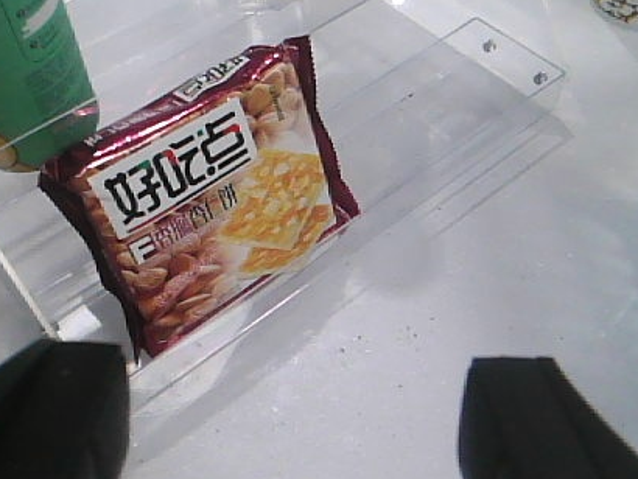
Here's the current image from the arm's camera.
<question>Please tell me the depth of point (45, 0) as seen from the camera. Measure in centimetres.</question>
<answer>From the lens, point (45, 0) is about 30.9 centimetres away.</answer>
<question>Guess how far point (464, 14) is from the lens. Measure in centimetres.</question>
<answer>From the lens, point (464, 14) is about 57.8 centimetres away.</answer>
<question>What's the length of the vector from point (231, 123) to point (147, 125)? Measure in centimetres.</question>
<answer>The distance separating point (231, 123) and point (147, 125) is roughly 3.9 centimetres.</answer>
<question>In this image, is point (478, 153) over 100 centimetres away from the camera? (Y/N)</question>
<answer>N</answer>
